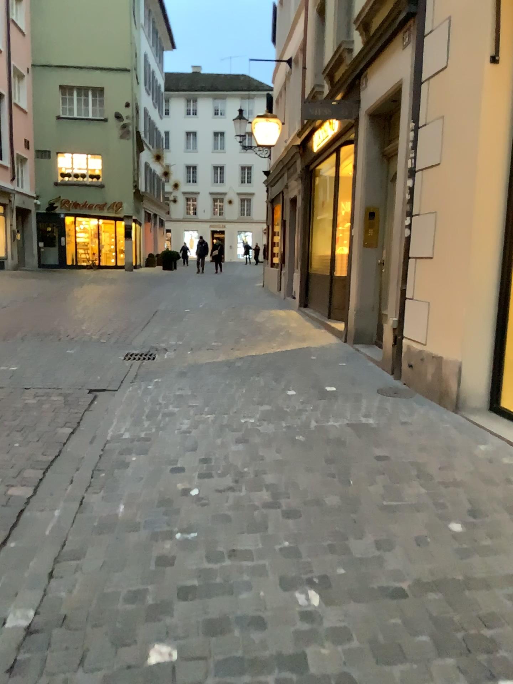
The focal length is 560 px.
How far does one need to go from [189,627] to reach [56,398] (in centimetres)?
304

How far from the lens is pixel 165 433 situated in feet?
12.6

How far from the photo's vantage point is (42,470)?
10.4ft

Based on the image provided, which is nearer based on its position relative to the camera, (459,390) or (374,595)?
(374,595)

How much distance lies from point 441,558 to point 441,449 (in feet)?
4.31

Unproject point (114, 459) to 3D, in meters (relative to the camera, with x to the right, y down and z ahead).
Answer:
(-0.83, 0.74, 3.34)

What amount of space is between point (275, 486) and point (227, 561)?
2.49ft

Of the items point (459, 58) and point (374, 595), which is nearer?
point (374, 595)

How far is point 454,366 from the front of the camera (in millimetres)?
4344

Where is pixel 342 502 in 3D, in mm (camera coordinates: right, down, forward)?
(430, 834, 2807)

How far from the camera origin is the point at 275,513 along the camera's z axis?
8.86ft

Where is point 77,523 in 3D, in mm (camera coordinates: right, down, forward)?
(-811, 862, 2574)

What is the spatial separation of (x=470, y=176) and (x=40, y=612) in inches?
147

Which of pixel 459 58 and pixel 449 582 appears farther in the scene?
pixel 459 58

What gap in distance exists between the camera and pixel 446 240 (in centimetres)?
446

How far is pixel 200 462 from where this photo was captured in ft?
10.9

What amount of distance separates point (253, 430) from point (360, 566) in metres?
1.75

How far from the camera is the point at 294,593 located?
2072mm

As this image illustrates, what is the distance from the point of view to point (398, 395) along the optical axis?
484 centimetres

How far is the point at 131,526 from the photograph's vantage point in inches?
101

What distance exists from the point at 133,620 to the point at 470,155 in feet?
12.0
